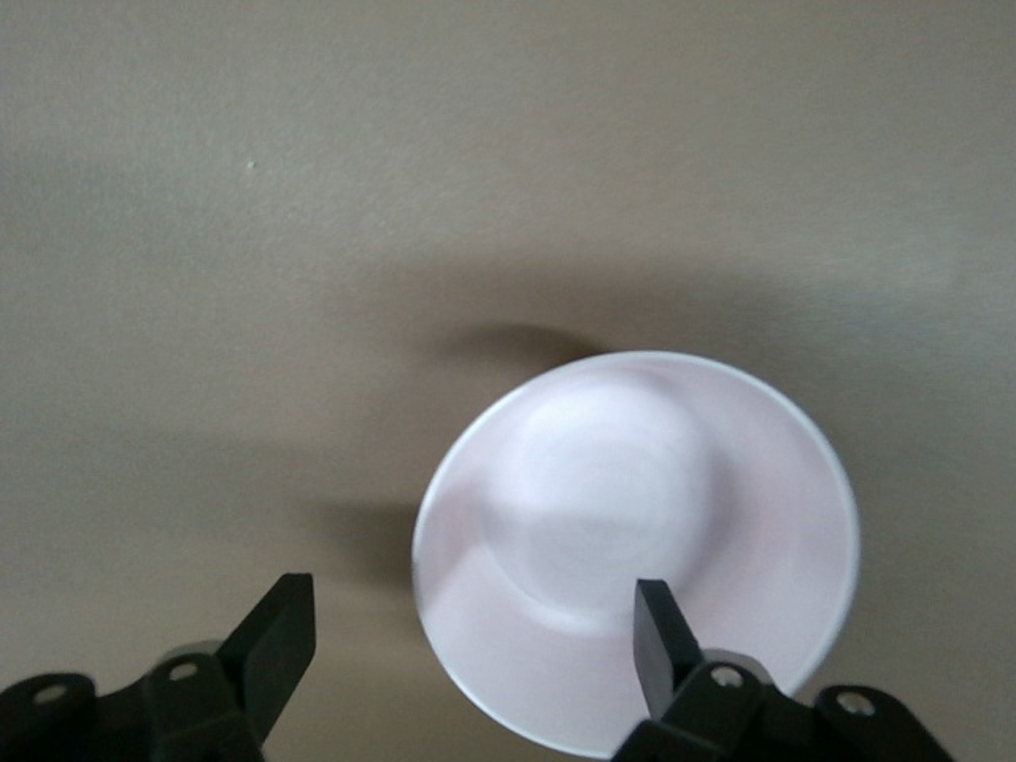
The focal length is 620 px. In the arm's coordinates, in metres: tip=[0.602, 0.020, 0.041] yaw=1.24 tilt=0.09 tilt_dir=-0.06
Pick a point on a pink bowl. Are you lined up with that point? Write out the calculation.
Pink bowl: pixel (635, 526)
Going straight down, the gripper lands at: (477, 572)
Gap right in the picture ≈ 0.052 m
Gap up in the picture ≈ 0.008 m
Picture right, in the arm's axes = (cos(yaw), sin(yaw)) = (cos(1.24), sin(1.24)) = (0.325, 0.946)
Picture up, in the arm's axes = (-sin(yaw), cos(yaw)) = (-0.946, 0.325)
Move = gap right × picture right + gap up × picture up = 0.052 × (0.325, 0.946) + 0.008 × (-0.946, 0.325) = (0.009, 0.052) m
Target = tip + move = (0.602, 0.020) + (0.009, 0.052) = (0.611, 0.072) m
Distance to move = √(0.009² + 0.052²) = 0.053 m
Lined up (within 0.02 m)? 0.053 ≥ 0.02, so no
